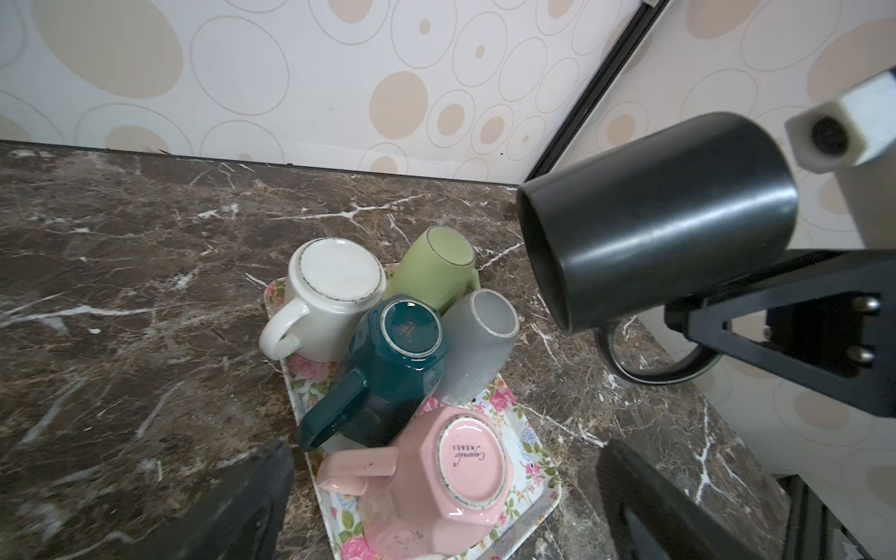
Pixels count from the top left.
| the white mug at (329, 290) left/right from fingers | 9.0 centimeters to the left |
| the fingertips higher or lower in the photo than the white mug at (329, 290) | lower |
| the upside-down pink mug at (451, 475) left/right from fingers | 0.5 centimeters to the right |
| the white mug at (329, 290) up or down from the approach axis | down |
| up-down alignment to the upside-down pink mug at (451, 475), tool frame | 8.3 centimeters down |
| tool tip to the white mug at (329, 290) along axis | 16.3 centimeters |
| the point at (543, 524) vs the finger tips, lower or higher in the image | lower |
